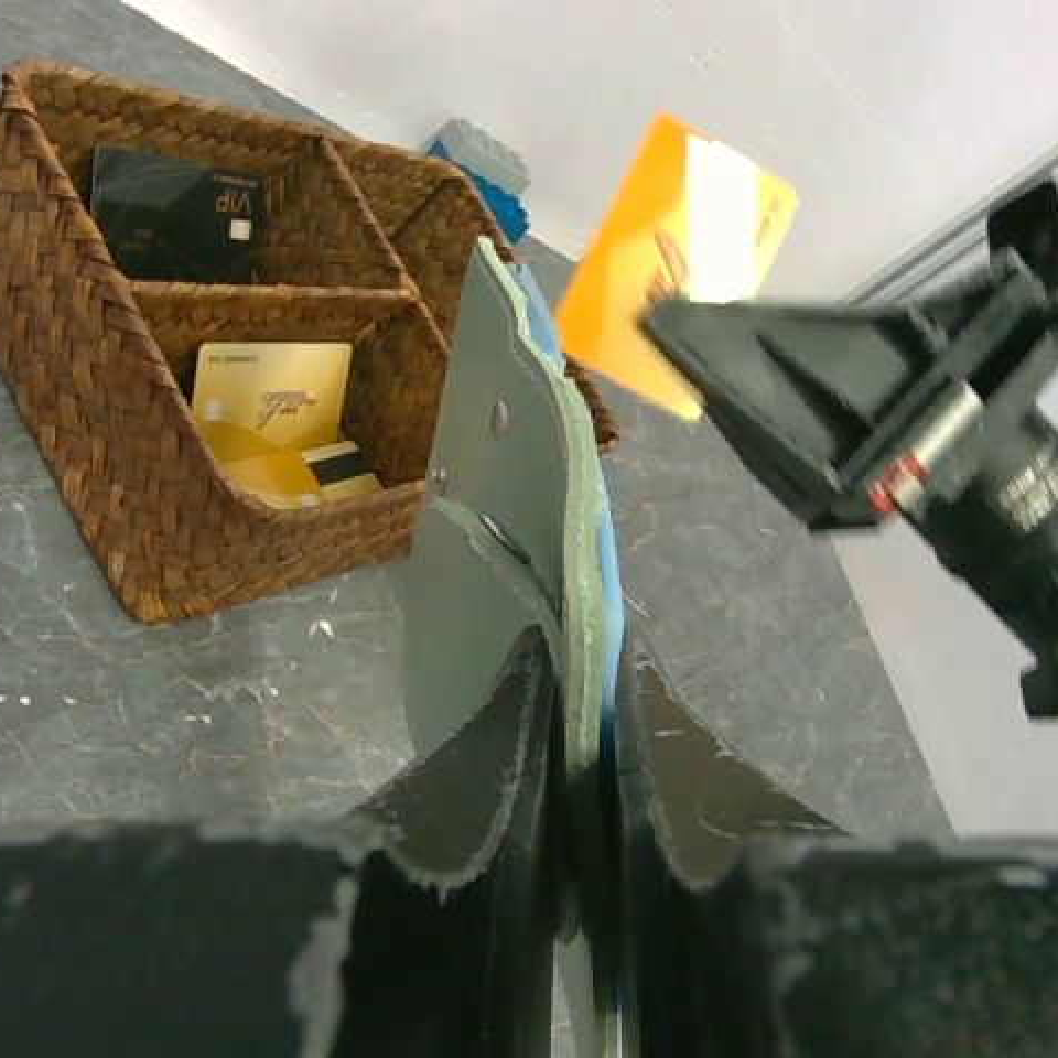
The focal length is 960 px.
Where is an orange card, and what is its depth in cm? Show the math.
Position in the image: (697, 221)
Edges: (617, 382), (733, 150)
Span in pixels = √((733 − 617)² + (382 − 150)²) = 259 px
Physical span ≈ 8.3 cm
Depth = focal length × physical span ÷ span in pixels = 960 × 8.3 ÷ 259 = 30.8 cm
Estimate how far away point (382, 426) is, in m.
0.459
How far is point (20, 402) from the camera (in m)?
0.340
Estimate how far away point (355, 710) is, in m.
0.394
